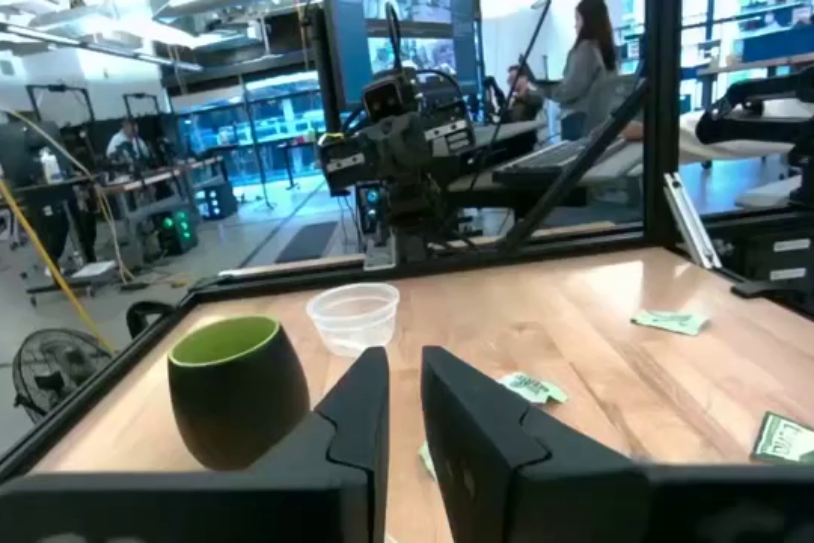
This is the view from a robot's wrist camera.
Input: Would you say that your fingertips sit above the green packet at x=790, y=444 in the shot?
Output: yes
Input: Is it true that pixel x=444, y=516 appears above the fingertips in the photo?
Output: no
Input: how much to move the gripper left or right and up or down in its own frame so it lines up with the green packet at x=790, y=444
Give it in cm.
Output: right by 27.2 cm and down by 15.3 cm
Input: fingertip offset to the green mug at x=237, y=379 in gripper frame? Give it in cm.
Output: left by 9.0 cm, down by 12.4 cm and forward by 19.2 cm
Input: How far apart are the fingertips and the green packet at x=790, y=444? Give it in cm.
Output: 35.1 cm
